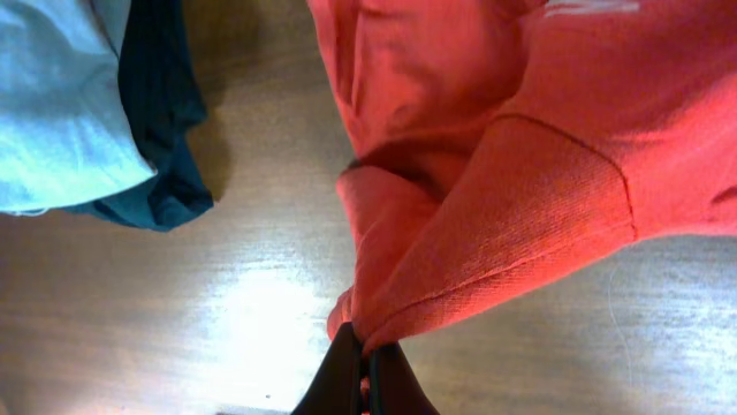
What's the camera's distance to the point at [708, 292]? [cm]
about 22.6 centimeters

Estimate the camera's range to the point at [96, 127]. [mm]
about 201 millimeters

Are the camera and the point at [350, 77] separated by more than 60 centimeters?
no

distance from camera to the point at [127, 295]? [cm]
about 36.8 centimeters

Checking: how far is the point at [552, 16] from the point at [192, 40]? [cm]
about 23.0 centimeters

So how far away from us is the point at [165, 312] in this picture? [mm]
about 362 millimeters

